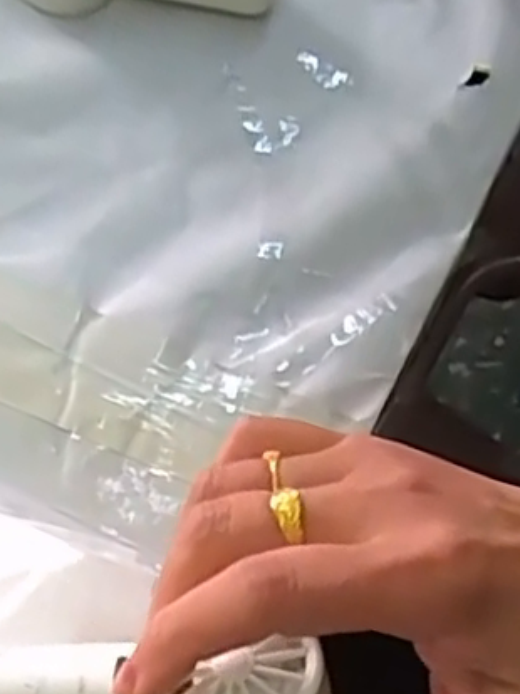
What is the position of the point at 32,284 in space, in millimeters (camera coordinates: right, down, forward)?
(-85, -23, 386)

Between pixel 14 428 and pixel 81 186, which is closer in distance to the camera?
pixel 14 428

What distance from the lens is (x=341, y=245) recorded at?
1.341 ft

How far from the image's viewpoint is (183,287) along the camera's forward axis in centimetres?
39.4

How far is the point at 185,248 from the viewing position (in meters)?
0.40

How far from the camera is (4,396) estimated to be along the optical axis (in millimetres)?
360

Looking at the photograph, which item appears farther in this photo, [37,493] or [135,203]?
[135,203]

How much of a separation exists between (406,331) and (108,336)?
4.37 inches

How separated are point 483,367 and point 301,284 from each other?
0.90 m

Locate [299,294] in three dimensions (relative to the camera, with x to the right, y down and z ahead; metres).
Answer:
(0.014, -0.019, 0.395)

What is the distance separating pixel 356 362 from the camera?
380 millimetres

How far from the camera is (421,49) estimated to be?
18.47 inches

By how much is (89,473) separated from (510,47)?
0.27 metres

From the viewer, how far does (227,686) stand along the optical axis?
0.26 m

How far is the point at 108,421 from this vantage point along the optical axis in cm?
35.9

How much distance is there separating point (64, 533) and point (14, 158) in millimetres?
160

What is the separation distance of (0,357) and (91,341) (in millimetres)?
33

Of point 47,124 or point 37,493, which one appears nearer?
point 37,493

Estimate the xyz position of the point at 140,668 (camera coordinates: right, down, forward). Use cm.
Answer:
(-3.0, 8.1, 24.9)

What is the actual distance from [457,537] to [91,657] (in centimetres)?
10.6

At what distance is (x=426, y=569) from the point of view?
250 mm
